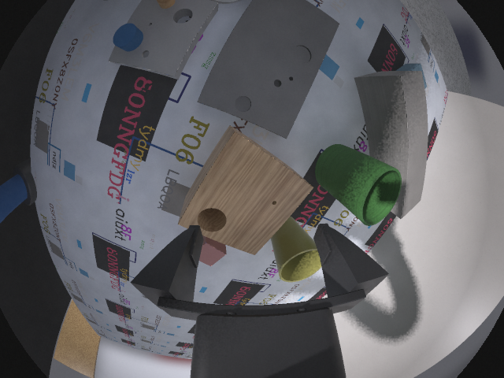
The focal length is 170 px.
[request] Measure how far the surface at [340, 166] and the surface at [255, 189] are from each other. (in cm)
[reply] 11.0 centimeters
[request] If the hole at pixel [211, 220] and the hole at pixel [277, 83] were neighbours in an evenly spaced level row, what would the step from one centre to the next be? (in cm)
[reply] 15.9 centimeters
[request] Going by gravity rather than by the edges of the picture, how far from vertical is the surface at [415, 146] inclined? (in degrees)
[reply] 90°
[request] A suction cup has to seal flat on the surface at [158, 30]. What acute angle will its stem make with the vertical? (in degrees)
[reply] 0°
